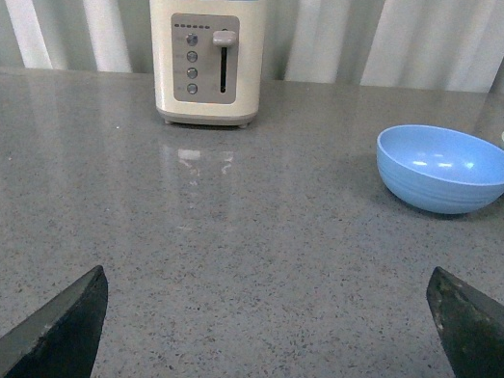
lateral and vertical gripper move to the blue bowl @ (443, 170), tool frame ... right 23 centimeters, down 12 centimeters
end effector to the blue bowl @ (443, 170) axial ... 31 centimeters
